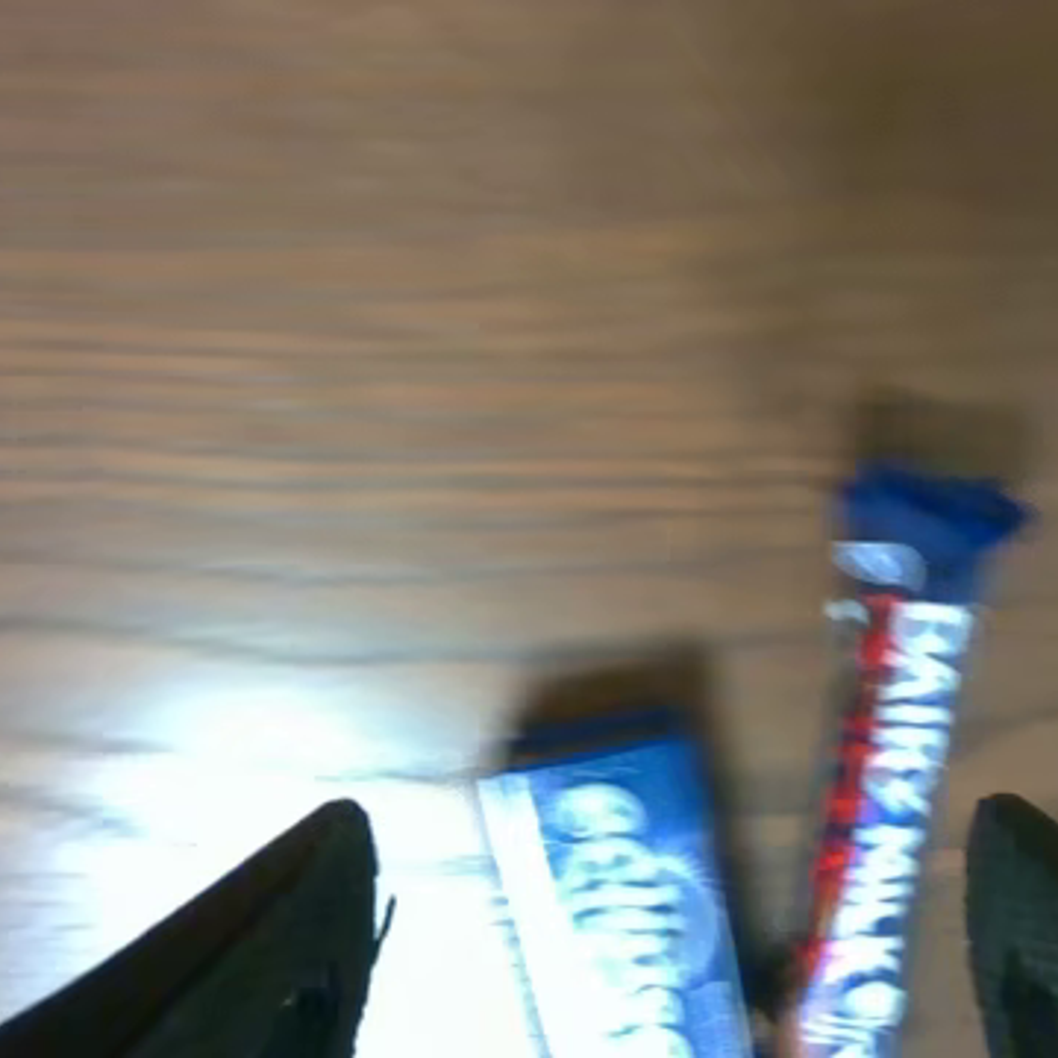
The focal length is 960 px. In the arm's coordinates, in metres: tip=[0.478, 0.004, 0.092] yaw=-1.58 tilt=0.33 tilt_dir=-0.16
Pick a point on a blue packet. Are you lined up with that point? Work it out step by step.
Blue packet: at (598, 812)
Where the gripper would land: (634, 646)
Gap right in the image ≈ -0.008 m
Gap up in the image ≈ -0.026 m
Image right, in the arm's axes = (cos(yaw), sin(yaw)) = (cos(-1.58), sin(-1.58)) = (-0.009, -1.000)
Image up, in the arm's axes = (-sin(yaw), cos(yaw)) = (1.000, -0.009)
Move = gap right · image right + gap up · image up = -0.008 · (-0.009, -1.000) + (-0.026) · (1.000, -0.009) = (-0.026, 0.008) m
New position = tip + move = (0.478, 0.004) + (-0.026, 0.008) = (0.452, 0.012) m
Distance to move = √((-0.026)² + 0.008²) = 0.027 m
Lined up (within 0.02 m)? 0.027 ≥ 0.02, so no
